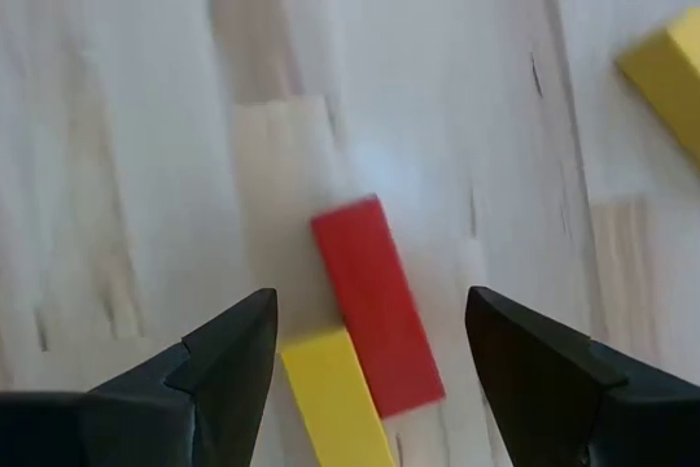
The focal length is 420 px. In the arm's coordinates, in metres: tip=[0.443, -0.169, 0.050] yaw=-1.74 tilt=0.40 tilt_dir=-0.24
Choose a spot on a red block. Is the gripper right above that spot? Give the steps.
Red block: pixel (373, 301)
Going straight down, the gripper lands at: (358, 293)
Offset right in the image: about 0.005 m
Offset up in the image: about -0.002 m
Image right, in the arm's axes = (cos(yaw), sin(yaw)) = (cos(-1.74), sin(-1.74)) = (-0.168, -0.986)
Image up, in the arm's axes = (-sin(yaw), cos(yaw)) = (0.986, -0.168)
Move = offset right * image right + offset up * image up = 0.005 * (-0.168, -0.986) + (-0.002) * (0.986, -0.168) = (-0.003, -0.005) m
Target = tip + move = (0.443, -0.169) + (-0.003, -0.005) = (0.440, -0.174) m
Length of the move = sqrt((-0.003)^2 + (-0.005)^2) = 0.006 m
Lined up (within 0.02 m)? 0.006 < 0.02, so yes
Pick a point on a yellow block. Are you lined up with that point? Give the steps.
Yellow block: pixel (335, 397)
Going straight down, the gripper lands at: (358, 293)
Offset right in the image: about -0.008 m
Offset up in the image: about -0.035 m
Image right, in the arm's axes = (cos(yaw), sin(yaw)) = (cos(-1.74), sin(-1.74)) = (-0.168, -0.986)
Image up, in the arm's axes = (-sin(yaw), cos(yaw)) = (0.986, -0.168)
Move = offset right * image right + offset up * image up = -0.008 * (-0.168, -0.986) + (-0.035) * (0.986, -0.168) = (-0.033, 0.014) m
Target = tip + move = (0.443, -0.169) + (-0.033, 0.014) = (0.410, -0.155) m
Length of the move = sqrt((-0.033)^2 + 0.014^2) = 0.036 m
Lined up (within 0.02 m)? 0.036 >= 0.02, so no
